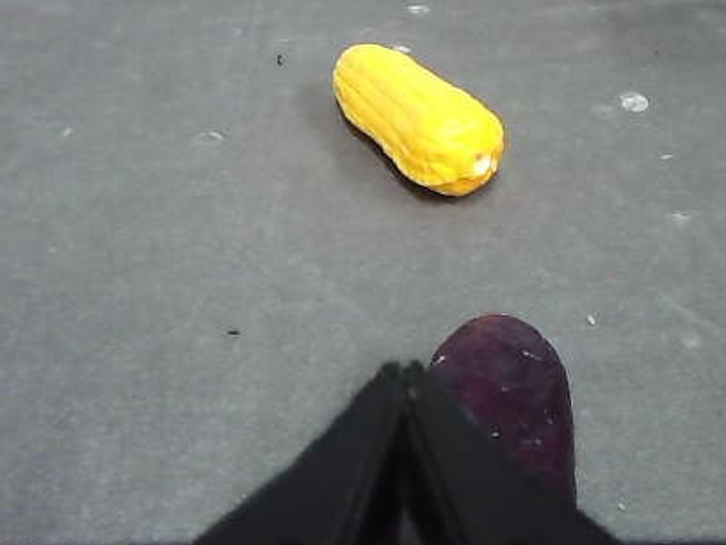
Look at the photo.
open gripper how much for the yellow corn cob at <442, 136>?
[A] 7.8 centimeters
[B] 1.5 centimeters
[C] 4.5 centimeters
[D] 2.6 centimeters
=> [C]
